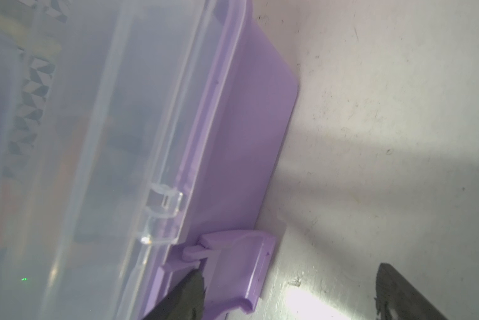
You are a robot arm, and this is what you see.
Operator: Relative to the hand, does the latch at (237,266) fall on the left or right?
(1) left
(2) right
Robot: 1
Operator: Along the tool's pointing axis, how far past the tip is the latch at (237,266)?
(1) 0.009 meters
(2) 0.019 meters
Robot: 2
